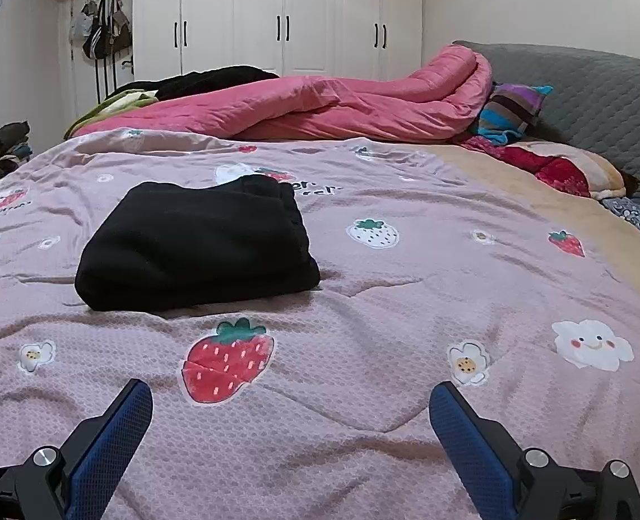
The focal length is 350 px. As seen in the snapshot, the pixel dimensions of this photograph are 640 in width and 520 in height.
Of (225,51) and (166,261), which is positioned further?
(225,51)

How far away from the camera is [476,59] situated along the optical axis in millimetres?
1342

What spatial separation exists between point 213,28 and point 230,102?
1.903 m

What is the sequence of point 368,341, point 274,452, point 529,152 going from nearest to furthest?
1. point 274,452
2. point 368,341
3. point 529,152

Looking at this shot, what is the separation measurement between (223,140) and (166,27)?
2.115 meters

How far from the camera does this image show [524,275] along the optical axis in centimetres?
33.4

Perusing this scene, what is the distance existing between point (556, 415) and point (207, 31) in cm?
289.6

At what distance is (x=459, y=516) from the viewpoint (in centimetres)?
11.8

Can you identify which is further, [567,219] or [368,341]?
[567,219]

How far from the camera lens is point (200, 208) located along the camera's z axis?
0.943 feet

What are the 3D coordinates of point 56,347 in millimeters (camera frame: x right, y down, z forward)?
(-190, 60, 190)

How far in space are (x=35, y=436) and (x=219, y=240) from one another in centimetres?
19.2

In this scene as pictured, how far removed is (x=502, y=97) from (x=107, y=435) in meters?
1.550

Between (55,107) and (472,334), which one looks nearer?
(472,334)

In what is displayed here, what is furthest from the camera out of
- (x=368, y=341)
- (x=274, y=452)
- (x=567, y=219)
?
(x=567, y=219)

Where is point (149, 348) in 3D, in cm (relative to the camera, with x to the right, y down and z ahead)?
(-11.3, 5.8, 20.4)

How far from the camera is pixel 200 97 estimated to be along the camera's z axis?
934 mm

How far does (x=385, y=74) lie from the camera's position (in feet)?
8.515

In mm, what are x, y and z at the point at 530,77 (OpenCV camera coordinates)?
(993, -864, 1215)

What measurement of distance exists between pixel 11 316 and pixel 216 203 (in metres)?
0.220

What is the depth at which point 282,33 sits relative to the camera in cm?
227.7

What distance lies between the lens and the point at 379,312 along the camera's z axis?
23.1 cm

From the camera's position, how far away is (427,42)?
2.431 meters
